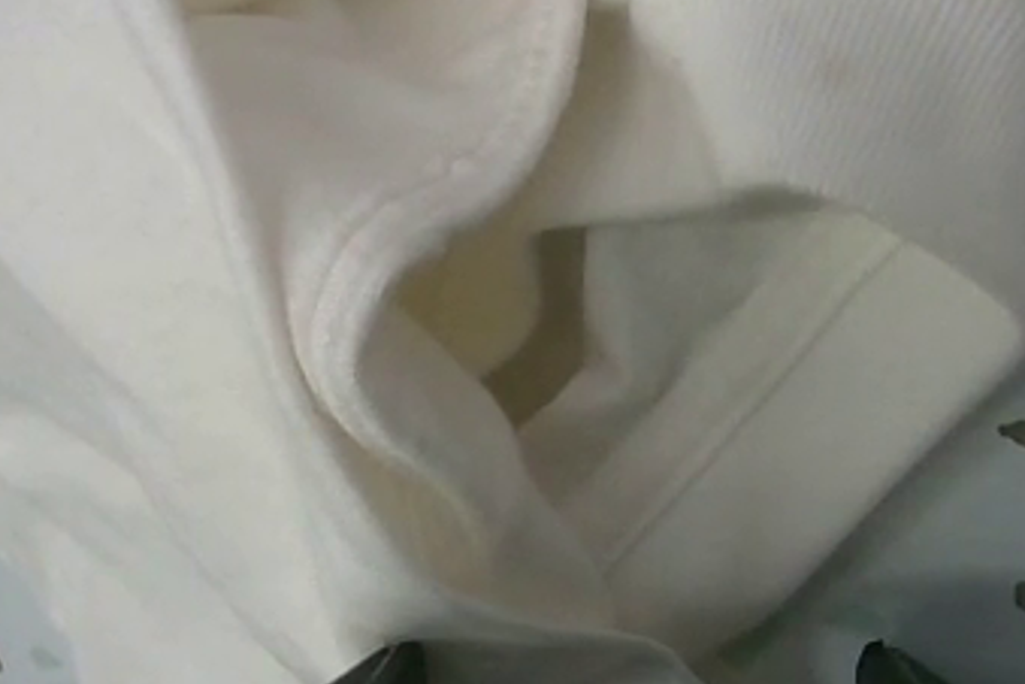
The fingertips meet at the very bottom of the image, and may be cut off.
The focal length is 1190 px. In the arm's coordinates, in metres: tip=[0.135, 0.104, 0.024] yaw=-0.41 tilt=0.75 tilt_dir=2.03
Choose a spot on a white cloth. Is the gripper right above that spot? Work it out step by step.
White cloth: pixel (71, 183)
Where the gripper would land: (639, 664)
Gap right in the picture ≈ -0.061 m
Gap up in the picture ≈ 0.057 m
Picture right, in the arm's axes = (cos(yaw), sin(yaw)) = (cos(-0.41), sin(-0.41)) = (0.917, -0.399)
Picture up, in the arm's axes = (-sin(yaw), cos(yaw)) = (0.399, 0.917)
Move = gap right × picture right + gap up × picture up = -0.061 × (0.917, -0.399) + 0.057 × (0.399, 0.917) = (-0.033, 0.077) m
New position = tip + move = (0.135, 0.104) + (-0.033, 0.077) = (0.102, 0.181) m
Distance to move = √((-0.033)² + 0.077²) = 0.084 m
Lined up (within 0.02 m)? 0.084 ≥ 0.02, so no
